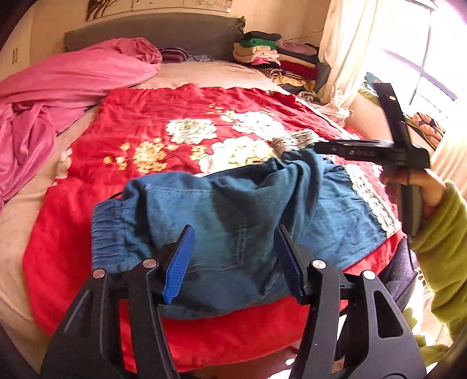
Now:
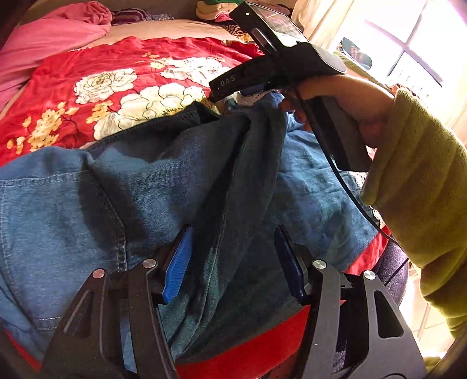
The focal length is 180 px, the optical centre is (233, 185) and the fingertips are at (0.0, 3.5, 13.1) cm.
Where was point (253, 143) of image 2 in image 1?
[305, 183]
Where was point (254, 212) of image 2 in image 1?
[307, 219]
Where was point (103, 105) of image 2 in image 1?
[199, 148]
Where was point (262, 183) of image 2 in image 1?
[311, 203]
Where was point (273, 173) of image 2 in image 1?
[316, 198]
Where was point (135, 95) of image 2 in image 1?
[221, 144]
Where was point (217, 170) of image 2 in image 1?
[289, 195]
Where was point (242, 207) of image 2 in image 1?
[302, 216]
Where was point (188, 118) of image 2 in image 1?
[270, 167]
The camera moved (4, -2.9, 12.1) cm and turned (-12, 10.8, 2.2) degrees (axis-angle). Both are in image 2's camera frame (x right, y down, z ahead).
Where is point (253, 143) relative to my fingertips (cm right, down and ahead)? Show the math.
Same point in image 1: (305, 183)
Lens distortion: too large to triangulate
Depth ≈ 14.1 cm
Right of the camera ≈ 1.7 cm
Down from the camera ≈ -3.4 cm
From the fingertips = (right, down, depth) - fingertips = (1.7, -3.4, 14.1) - (0.0, 3.5, 13.1) = (1.7, -6.9, 1.0) cm
Between the fingers? no
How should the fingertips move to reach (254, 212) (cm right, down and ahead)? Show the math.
Same point in image 1: (307, 219)
Lens distortion: too large to triangulate
Depth ≈ 12.7 cm
Right of the camera = (x - centre x) * depth / focal length = (254 - 233) * 12.7 / 180 = 1.5 cm
Down from the camera = (y - centre y) * depth / focal length = (212 - 185) * 12.7 / 180 = 1.9 cm
From the fingertips = (right, down, depth) - fingertips = (1.5, 1.9, 12.7) - (0.0, 3.5, 13.1) = (1.5, -1.6, -0.4) cm
Between the fingers? maybe
